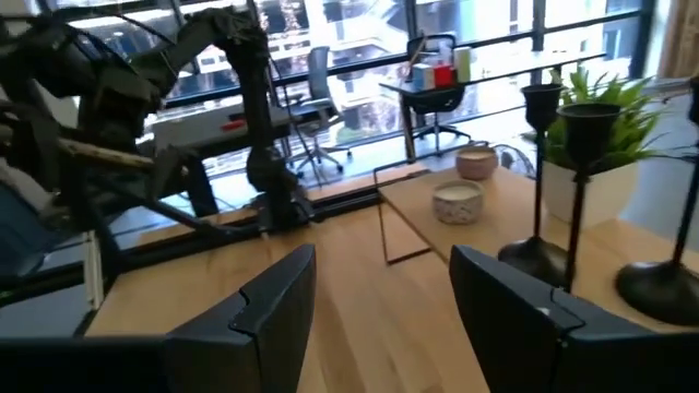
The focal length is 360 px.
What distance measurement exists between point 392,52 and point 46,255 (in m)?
3.79

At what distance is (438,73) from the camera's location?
2.45 meters

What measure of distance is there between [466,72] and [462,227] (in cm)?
234.3

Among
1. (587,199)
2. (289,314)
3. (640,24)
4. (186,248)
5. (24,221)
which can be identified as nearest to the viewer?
(289,314)

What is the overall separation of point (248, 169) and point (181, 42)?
10.78 inches

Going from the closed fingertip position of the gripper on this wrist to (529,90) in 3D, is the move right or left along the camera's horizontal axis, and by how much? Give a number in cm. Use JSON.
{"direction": "right", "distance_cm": 12.6}

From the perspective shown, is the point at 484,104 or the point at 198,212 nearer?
the point at 198,212

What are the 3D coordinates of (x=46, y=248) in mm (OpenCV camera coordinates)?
(-2570, 414, 2896)

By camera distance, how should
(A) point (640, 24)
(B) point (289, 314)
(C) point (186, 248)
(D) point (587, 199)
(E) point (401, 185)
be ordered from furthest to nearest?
(A) point (640, 24) > (C) point (186, 248) > (E) point (401, 185) > (D) point (587, 199) > (B) point (289, 314)

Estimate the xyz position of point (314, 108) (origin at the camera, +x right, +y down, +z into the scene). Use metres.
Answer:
(-0.421, -0.885, 3.491)

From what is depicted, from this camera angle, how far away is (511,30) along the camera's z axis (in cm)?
410.1

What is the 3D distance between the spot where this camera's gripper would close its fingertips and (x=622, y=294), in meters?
0.28

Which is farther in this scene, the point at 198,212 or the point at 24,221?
the point at 24,221

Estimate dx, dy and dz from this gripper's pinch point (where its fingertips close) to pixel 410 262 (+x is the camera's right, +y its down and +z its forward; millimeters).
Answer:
(84, 95, 516)

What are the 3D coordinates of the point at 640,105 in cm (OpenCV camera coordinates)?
(26.6, -8.7, 32.9)

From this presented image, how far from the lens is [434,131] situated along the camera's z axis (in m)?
3.88

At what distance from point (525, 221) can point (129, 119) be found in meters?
0.47

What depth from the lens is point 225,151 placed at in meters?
1.14

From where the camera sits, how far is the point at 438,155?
11.668ft

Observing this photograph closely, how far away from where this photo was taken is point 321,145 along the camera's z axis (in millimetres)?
4017

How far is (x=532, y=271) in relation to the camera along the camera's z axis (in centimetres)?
31.8

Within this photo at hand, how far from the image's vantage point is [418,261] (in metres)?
0.62

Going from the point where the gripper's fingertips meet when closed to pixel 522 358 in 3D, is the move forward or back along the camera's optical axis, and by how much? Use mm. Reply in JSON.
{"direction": "back", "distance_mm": 39}

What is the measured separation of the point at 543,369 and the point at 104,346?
0.222 ft

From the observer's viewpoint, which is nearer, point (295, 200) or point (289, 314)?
point (289, 314)

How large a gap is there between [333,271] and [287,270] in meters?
0.56

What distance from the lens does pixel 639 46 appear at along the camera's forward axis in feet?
14.42
